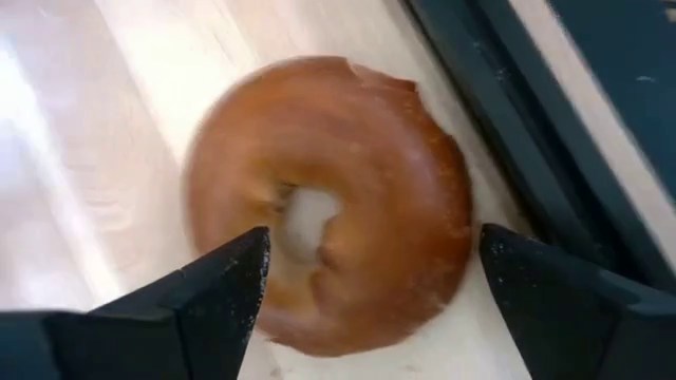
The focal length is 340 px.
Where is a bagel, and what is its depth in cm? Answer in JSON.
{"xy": [322, 126], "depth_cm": 10.2}
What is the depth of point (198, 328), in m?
0.06
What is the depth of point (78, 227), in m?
0.14
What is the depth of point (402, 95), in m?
0.10
